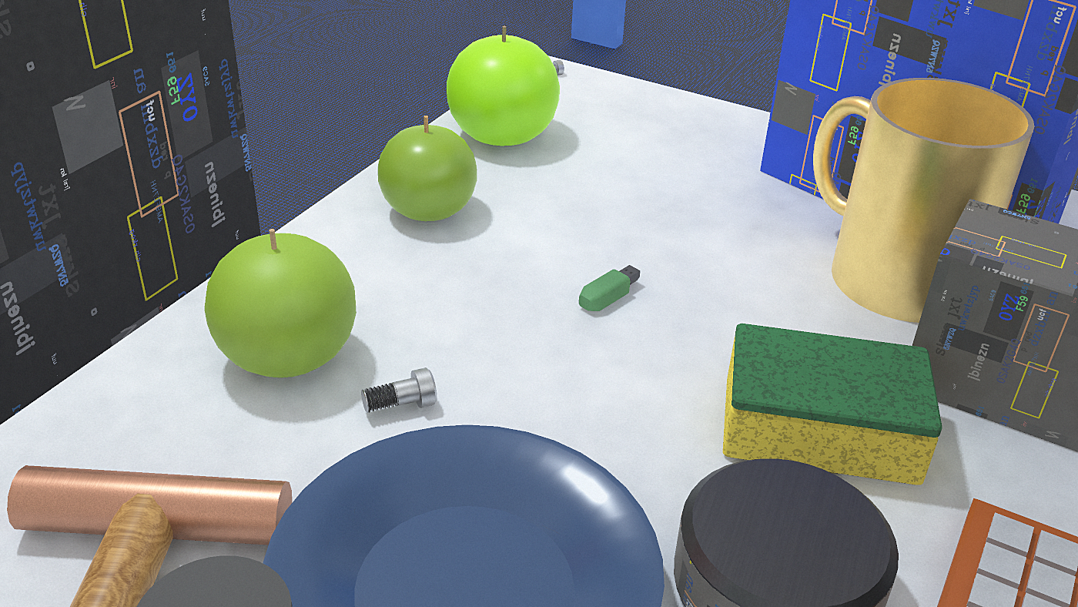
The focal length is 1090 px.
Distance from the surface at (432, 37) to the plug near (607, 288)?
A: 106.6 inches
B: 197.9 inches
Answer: A
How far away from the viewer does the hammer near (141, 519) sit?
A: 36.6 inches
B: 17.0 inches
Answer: B
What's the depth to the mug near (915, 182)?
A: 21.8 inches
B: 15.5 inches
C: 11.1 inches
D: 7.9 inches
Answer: A
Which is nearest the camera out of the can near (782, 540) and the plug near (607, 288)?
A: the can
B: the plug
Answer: A
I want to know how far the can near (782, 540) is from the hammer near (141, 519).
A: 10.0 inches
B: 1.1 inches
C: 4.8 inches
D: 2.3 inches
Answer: A
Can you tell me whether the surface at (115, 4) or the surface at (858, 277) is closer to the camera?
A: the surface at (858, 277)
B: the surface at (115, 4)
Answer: A
